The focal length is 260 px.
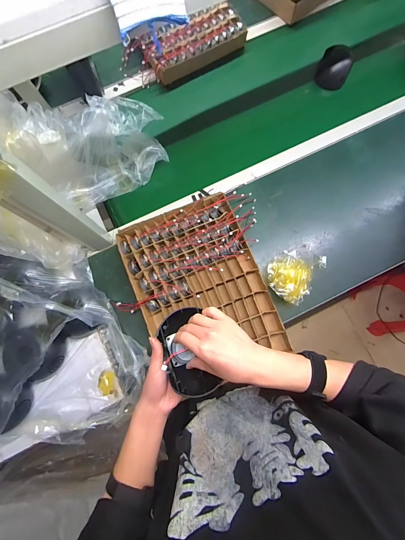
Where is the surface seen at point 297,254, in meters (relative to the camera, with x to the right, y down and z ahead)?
(0.264, -0.043, 0.722)

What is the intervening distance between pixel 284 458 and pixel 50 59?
20.37 inches

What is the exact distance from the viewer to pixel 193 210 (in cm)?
70.1

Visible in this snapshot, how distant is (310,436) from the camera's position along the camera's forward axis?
0.29 meters

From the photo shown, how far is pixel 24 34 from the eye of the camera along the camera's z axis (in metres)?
0.27

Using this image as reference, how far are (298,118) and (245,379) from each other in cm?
78.1

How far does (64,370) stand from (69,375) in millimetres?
19

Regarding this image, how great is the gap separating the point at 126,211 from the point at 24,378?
530 mm

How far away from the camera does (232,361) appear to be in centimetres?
34.9

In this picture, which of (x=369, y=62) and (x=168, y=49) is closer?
(x=168, y=49)

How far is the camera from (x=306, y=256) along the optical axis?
2.350 feet

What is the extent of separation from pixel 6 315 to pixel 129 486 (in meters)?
0.46

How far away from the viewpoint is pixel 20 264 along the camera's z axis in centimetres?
59.7

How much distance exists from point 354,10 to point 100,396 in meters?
1.55

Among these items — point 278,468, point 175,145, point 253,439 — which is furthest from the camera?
point 175,145

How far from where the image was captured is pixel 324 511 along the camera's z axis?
213mm

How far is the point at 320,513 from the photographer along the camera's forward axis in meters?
0.21

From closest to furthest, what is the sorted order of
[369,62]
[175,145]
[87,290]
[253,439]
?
1. [253,439]
2. [87,290]
3. [175,145]
4. [369,62]

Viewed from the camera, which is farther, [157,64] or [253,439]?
[157,64]

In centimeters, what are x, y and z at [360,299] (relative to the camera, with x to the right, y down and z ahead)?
(82.3, 15.5, 134.9)

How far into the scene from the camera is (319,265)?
706 millimetres

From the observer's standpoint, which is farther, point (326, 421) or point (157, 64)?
point (157, 64)

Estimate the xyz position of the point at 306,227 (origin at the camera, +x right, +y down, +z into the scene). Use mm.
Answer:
(299, -123, 745)
